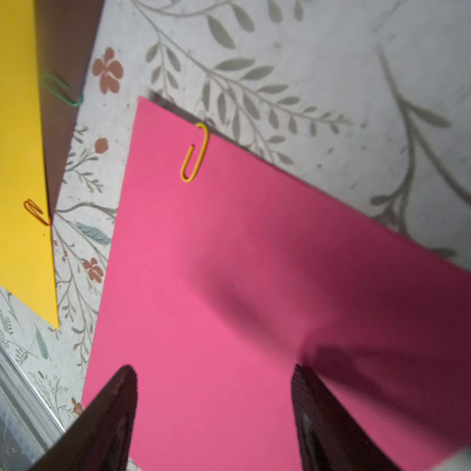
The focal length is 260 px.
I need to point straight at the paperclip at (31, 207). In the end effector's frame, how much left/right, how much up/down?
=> 0.115m to the left and 0.028m up.
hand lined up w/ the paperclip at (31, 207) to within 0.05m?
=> No.
